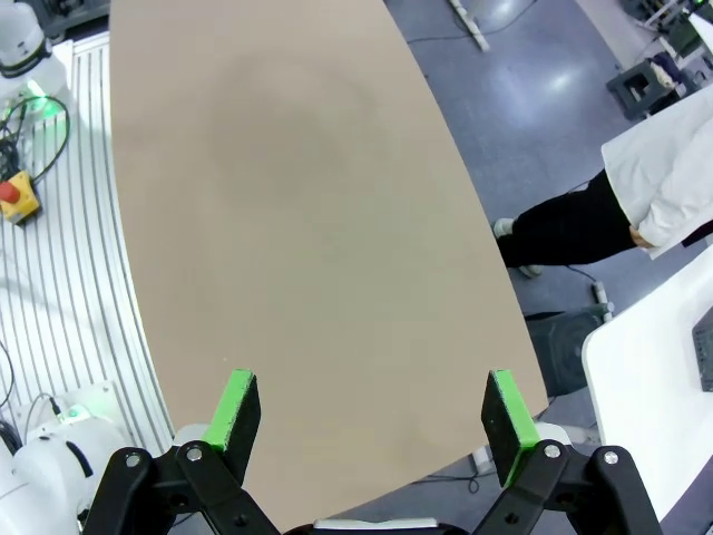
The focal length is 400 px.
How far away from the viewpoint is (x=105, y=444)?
0.53m

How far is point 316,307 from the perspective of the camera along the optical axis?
59.2 centimetres

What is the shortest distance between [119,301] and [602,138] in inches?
106.76

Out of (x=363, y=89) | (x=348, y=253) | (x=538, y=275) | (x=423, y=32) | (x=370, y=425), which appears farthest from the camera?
(x=423, y=32)

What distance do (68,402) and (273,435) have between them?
0.40 meters

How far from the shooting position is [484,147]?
187.4cm

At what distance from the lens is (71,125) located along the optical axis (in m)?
0.67

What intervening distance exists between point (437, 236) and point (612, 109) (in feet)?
8.59

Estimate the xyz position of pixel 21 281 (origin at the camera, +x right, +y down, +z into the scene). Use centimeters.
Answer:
(-65.5, 1.0, 59.0)

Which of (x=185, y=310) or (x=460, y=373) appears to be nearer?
(x=185, y=310)

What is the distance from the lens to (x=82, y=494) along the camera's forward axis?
38.8cm

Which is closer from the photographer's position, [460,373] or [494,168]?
[460,373]

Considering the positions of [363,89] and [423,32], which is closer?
[363,89]

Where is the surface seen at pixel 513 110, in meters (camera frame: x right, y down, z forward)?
(0.861, -0.920, 2.001)

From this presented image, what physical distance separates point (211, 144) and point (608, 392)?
2.968 ft

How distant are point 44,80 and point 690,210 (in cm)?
151.7

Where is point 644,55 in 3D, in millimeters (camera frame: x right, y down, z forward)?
(2711, -2094, 2694)

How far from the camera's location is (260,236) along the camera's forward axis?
1.944 ft

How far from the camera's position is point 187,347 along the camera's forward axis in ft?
1.75

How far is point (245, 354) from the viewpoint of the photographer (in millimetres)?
551

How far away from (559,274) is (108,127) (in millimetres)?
1930

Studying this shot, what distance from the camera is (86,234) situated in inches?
25.48

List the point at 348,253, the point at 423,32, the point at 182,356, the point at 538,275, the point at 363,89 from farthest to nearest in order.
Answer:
the point at 423,32, the point at 538,275, the point at 363,89, the point at 348,253, the point at 182,356
